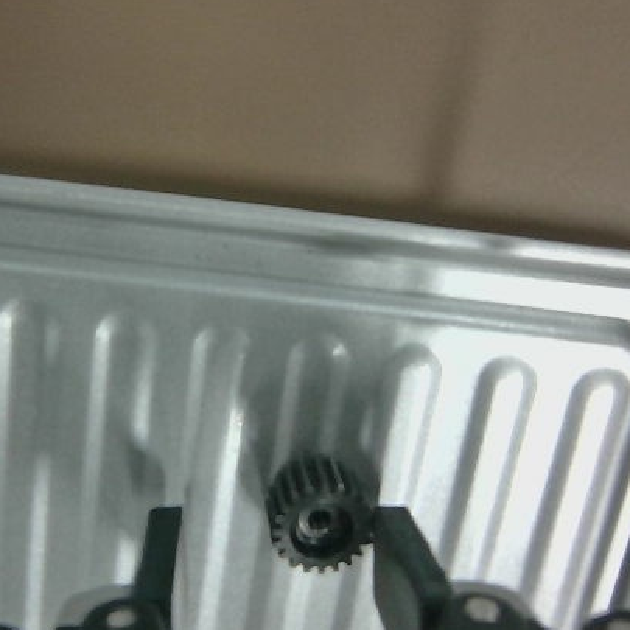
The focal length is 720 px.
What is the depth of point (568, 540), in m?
0.163
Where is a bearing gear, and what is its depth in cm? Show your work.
Position in the image: (319, 514)
Edges: (311, 456), (327, 567)
Span in pixels = √((327 − 311)² + (567 − 456)²) = 112 px
Actual span ≈ 2.2 cm
Distance = focal length × actual span ÷ span in pixels = 720 × 2.2 ÷ 112 = 14.1 cm
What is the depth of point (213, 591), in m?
0.165
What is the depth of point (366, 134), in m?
0.142
